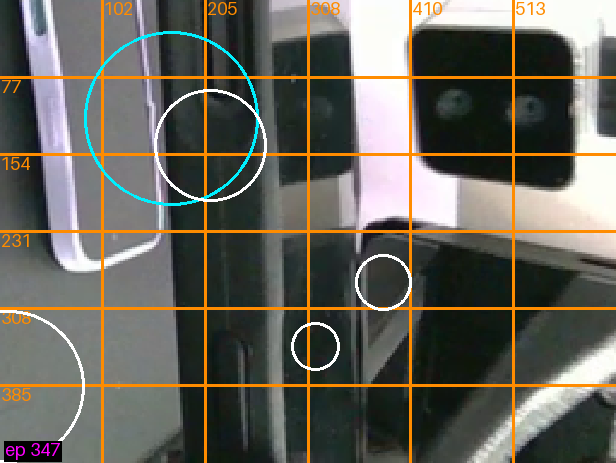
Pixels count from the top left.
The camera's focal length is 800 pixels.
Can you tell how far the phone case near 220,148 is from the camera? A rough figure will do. 76 millimeters
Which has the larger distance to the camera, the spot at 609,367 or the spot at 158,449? the spot at 158,449
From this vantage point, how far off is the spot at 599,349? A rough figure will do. 165 millimeters
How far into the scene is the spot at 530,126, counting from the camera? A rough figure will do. 199 millimeters
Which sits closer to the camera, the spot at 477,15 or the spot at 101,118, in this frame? the spot at 477,15
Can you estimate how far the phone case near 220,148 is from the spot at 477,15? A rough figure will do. 138 millimeters
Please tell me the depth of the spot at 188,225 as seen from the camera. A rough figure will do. 78 millimeters
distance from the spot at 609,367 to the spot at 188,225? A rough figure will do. 118 millimeters
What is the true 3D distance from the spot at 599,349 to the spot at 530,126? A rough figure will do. 60 millimeters
